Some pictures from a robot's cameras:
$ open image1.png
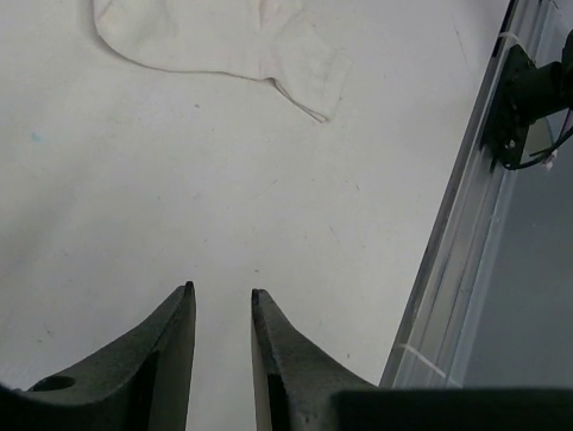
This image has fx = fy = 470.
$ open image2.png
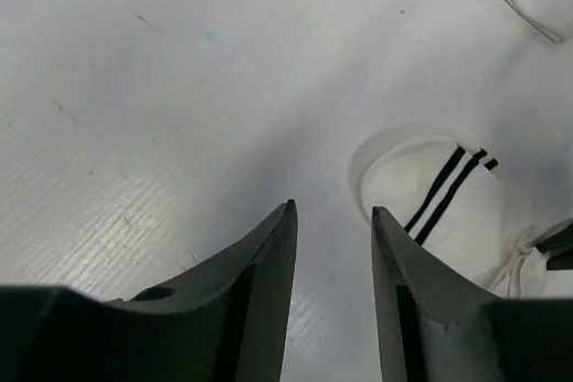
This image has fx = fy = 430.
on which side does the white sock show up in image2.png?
right
